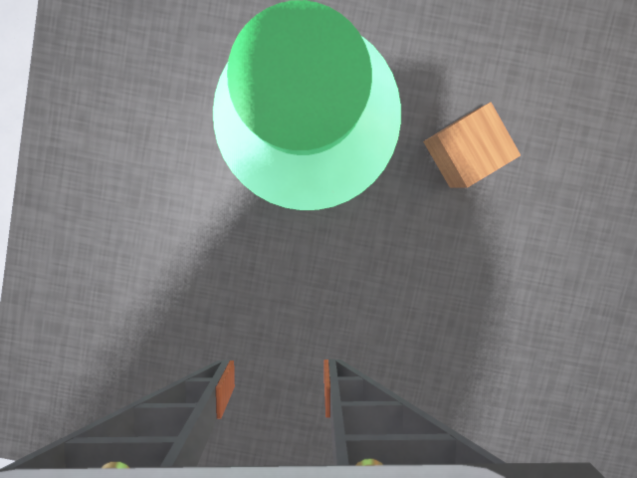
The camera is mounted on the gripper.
* **the block horizontal side vs hand:** right
* **Wrist camera up/down from the gripper axis toward the bottle:** up
* **lateral gap from the fingertips to the spot at (x=545, y=280):** right 6 inches
* **lateral gap from the fingertips to the spot at (x=606, y=303):** right 7 inches
